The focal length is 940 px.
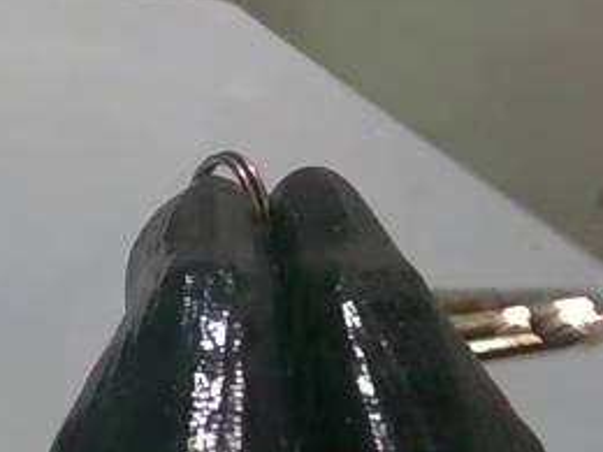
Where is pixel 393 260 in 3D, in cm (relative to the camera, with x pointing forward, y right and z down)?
(8.1, 0.7, 0.3)

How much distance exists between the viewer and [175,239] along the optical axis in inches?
3.17

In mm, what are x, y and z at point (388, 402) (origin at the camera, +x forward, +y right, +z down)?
(67, 6, 12)

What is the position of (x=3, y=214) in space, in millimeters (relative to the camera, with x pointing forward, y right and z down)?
(399, -131, -5)

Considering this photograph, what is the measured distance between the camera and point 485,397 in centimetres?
7.0

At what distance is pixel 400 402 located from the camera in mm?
67

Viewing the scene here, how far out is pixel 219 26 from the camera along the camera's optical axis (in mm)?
802

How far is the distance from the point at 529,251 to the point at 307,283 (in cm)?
42.2

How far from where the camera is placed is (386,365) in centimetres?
6.9

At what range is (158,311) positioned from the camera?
6.9 centimetres

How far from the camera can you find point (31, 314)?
333 millimetres

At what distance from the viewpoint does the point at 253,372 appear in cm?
6.7

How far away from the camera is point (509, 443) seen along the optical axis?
0.068 m
